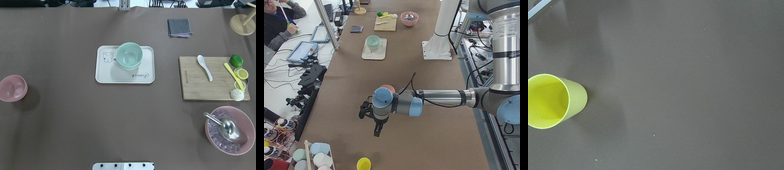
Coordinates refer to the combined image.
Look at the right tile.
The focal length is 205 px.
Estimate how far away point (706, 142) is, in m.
0.345
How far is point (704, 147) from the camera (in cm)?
34.5
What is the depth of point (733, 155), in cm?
34.3
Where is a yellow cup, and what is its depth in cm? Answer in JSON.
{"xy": [553, 101], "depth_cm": 33.3}
